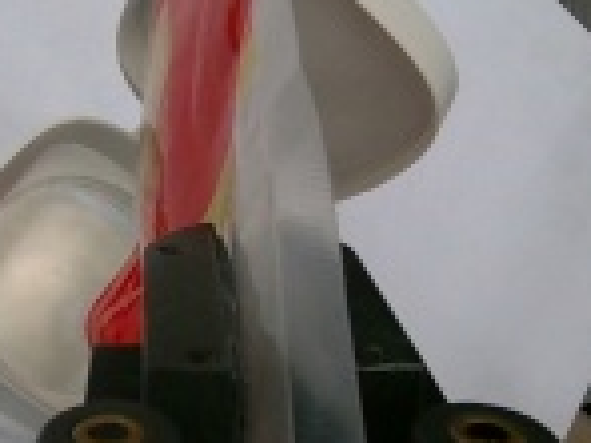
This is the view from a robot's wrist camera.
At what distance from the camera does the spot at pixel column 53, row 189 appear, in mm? 244
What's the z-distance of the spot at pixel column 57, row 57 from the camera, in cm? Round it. 33
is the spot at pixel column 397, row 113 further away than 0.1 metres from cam yep
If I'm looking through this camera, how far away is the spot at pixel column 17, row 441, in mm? 292
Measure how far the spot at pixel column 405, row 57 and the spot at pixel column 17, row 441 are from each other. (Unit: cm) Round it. 20
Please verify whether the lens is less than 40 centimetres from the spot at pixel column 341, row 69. yep
